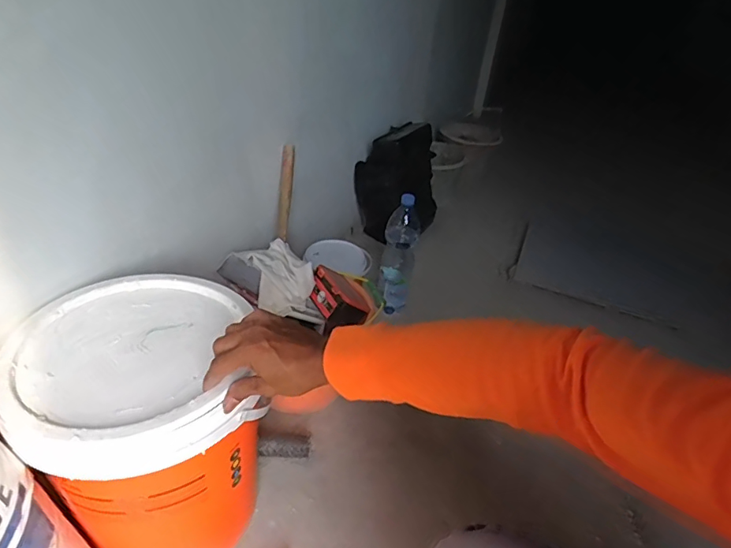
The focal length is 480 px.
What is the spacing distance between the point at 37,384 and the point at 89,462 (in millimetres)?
130

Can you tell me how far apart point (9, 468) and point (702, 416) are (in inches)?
23.78

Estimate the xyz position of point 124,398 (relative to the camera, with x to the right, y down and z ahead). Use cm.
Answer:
(-27.6, 14.3, 54.8)

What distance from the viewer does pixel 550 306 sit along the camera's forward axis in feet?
5.133

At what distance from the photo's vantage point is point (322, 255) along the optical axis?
122.6 cm

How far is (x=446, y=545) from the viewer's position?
41.2 cm

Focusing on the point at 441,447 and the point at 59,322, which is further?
the point at 441,447

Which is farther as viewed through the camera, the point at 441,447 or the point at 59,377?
the point at 441,447

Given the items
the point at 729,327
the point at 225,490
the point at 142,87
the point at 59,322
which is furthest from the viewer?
the point at 729,327

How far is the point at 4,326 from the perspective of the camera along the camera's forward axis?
61.3 cm

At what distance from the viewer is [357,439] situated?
3.128ft

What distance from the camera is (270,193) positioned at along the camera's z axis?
109.3 centimetres

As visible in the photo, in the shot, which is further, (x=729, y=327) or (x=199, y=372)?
(x=729, y=327)

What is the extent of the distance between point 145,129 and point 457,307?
1218 mm

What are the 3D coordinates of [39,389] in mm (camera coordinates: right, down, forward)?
(-371, 131, 547)

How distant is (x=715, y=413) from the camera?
260 mm

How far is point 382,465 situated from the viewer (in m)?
0.912

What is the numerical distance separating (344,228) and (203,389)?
1.117 metres

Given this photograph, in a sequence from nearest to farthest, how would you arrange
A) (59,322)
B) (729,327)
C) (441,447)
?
(59,322) → (441,447) → (729,327)

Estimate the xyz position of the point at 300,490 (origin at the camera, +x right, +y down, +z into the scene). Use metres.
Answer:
(-0.118, 0.396, 0.860)

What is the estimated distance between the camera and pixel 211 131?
0.960 meters

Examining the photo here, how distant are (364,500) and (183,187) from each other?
2.203 ft

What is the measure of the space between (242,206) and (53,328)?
19.06 inches
